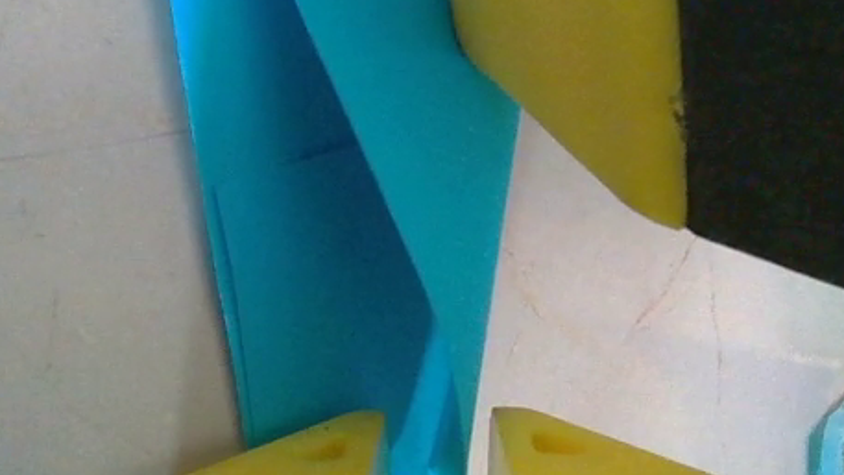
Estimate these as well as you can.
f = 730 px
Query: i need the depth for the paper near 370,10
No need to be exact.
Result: 85 millimeters
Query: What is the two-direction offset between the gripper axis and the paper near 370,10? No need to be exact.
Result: left by 8 millimeters; up by 52 millimeters
